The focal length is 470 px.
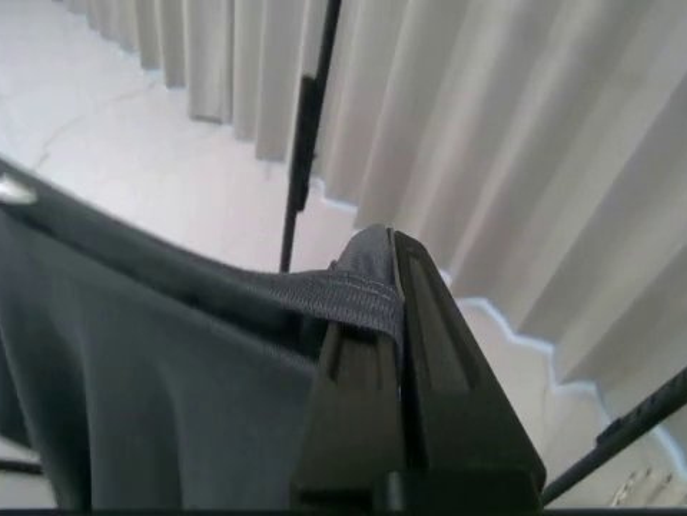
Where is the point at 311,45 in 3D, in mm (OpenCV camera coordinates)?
(-103, -682, 1474)

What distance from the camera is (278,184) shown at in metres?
1.79

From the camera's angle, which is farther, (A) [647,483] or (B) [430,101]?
(B) [430,101]

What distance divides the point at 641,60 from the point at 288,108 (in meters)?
1.12

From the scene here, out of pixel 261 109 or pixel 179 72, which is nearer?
pixel 261 109

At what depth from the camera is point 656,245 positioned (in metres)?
1.05

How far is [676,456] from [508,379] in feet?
1.56

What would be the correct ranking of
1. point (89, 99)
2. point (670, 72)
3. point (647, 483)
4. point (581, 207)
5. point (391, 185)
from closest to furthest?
point (647, 483), point (670, 72), point (581, 207), point (391, 185), point (89, 99)

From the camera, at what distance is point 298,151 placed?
883 mm

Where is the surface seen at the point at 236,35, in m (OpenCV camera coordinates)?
(-0.391, -0.818, 1.686)

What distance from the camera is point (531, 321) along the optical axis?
138.8 cm

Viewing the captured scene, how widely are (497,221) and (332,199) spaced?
26.43 inches

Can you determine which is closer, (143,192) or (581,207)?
(581,207)

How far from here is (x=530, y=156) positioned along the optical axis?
117.7cm

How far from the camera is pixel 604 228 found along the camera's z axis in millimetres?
1131

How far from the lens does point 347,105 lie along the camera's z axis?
4.996 ft

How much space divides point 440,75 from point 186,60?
1.16 metres

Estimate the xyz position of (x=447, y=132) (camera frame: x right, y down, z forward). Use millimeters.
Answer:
(300, -363, 1331)

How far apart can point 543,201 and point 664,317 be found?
403mm

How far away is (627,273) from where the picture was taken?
113.0 cm

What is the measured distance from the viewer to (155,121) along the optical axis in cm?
194.5

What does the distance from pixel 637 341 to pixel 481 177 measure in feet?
1.95

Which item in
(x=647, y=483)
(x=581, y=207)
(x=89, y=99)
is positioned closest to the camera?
(x=647, y=483)
